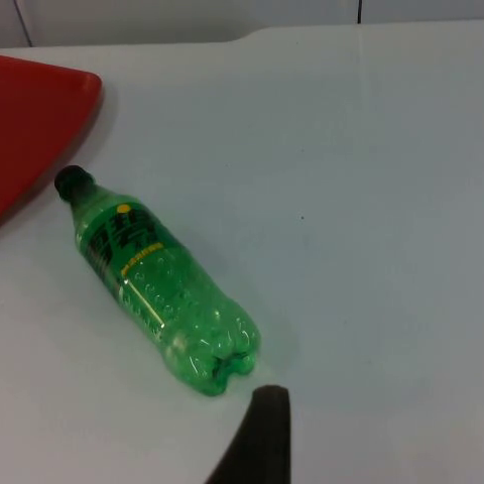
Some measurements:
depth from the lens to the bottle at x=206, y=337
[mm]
approximately 408 millimetres
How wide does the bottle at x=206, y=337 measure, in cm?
approximately 6.1 centimetres
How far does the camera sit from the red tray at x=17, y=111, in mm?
approximately 634 millimetres
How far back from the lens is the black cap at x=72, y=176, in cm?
approximately 52.1 centimetres
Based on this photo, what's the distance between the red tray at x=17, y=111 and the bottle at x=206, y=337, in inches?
approximately 14.7 inches
